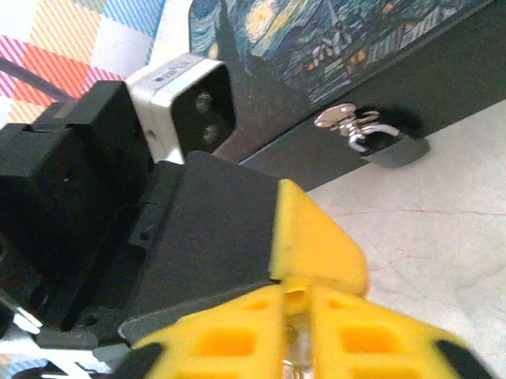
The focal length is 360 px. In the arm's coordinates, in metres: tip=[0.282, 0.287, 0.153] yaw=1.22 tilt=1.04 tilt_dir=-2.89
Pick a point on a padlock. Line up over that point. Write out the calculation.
Padlock: pixel (383, 140)
Spot straight below the gripper: (484, 294)
Gap right in the picture ≈ -0.027 m
Gap up in the picture ≈ 0.084 m
Picture right, in the arm's axes = (cos(yaw), sin(yaw)) = (cos(1.22), sin(1.22)) = (0.344, 0.939)
Picture up, in the arm's axes = (-sin(yaw), cos(yaw)) = (-0.939, 0.344)
Move = gap right × picture right + gap up × picture up = -0.027 × (0.344, 0.939) + 0.084 × (-0.939, 0.344) = (-0.088, 0.004) m
Target = tip + move = (0.282, 0.287) + (-0.088, 0.004) = (0.194, 0.291) m
Length of the move = √((-0.088)² + 0.004²) = 0.088 m
Already lined up (within 0.02 m)? 0.088 ≥ 0.02, so no
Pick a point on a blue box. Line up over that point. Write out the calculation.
Blue box: pixel (369, 9)
Spot straight below the gripper: (484, 294)
Gap right in the picture ≈ 0.000 m
Gap up in the picture ≈ 0.127 m
Picture right, in the arm's axes = (cos(yaw), sin(yaw)) = (cos(1.22), sin(1.22)) = (0.344, 0.939)
Picture up, in the arm's axes = (-sin(yaw), cos(yaw)) = (-0.939, 0.344)
Move = gap right × picture right + gap up × picture up = 0.000 × (0.344, 0.939) + 0.127 × (-0.939, 0.344) = (-0.119, 0.044) m
Target = tip + move = (0.282, 0.287) + (-0.119, 0.044) = (0.163, 0.331) m
Length of the move = √((-0.119)² + 0.044²) = 0.127 m
Already lined up (within 0.02 m)? 0.127 ≥ 0.02, so no
